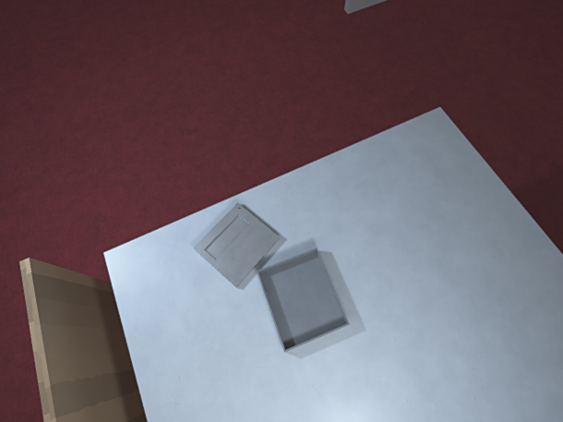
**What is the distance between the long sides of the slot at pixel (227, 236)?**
About 4 cm.

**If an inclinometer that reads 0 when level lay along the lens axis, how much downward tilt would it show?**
About 69°.

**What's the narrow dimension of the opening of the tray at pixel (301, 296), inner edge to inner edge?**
About 15 cm.

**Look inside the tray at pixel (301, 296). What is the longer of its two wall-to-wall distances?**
About 18 cm.

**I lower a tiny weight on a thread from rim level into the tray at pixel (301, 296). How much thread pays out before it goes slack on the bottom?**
About 2 cm.

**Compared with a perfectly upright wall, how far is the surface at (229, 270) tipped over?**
About 90°.

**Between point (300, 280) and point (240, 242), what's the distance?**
About 18 cm.

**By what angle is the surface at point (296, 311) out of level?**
About 0°.

